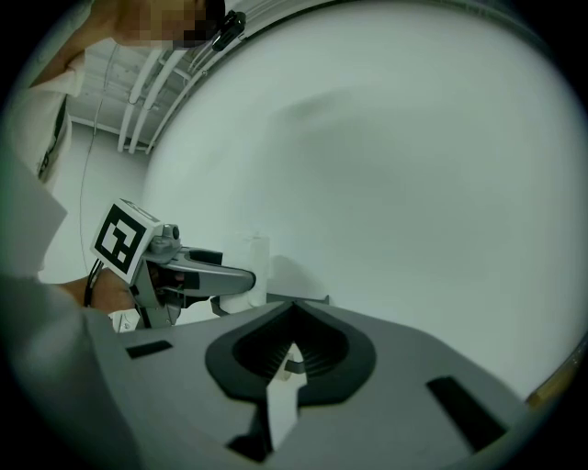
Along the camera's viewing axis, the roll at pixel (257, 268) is 15.7 centimetres out.
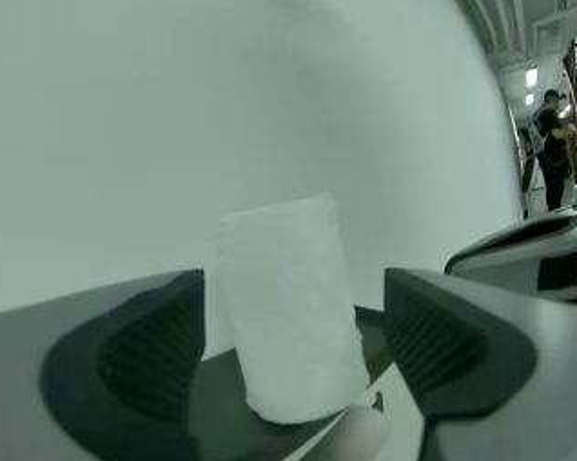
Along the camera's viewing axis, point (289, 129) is 25.0 centimetres out.
